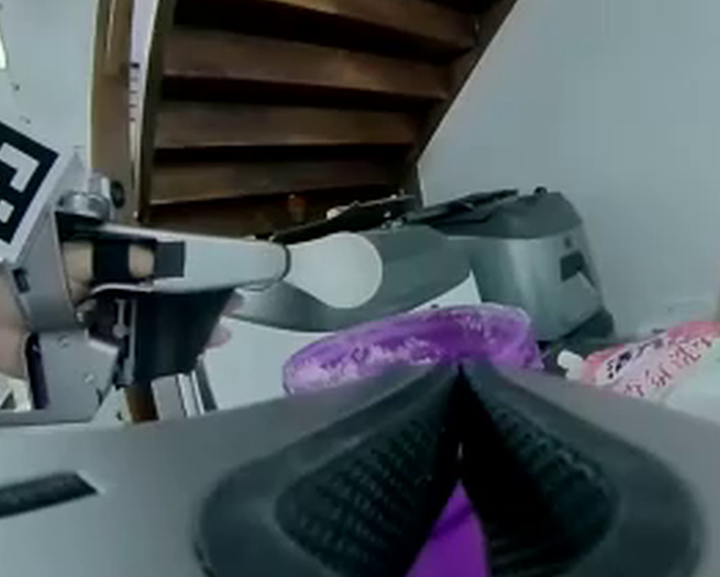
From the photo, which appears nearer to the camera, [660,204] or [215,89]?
[660,204]

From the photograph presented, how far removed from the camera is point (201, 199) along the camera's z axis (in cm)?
163.2

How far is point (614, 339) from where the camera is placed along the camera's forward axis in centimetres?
127.5

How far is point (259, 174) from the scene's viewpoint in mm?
1743

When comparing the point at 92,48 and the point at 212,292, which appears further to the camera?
the point at 92,48

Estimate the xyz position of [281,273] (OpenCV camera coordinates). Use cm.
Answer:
(-4.8, -0.8, 26.5)

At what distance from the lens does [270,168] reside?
1.763 m

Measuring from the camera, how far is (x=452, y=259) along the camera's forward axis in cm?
78.9

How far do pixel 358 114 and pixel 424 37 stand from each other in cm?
47.3

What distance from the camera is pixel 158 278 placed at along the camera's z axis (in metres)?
0.229

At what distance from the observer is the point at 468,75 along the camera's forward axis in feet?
5.123

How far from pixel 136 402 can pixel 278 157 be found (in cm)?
110.3

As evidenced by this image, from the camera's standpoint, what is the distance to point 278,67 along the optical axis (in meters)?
1.268

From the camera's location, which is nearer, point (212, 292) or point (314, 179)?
point (212, 292)

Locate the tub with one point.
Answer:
[413,353]

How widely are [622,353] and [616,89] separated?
1146 mm

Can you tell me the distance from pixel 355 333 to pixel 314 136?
143.6cm

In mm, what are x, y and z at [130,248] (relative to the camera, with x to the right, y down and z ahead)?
(-124, -16, 223)
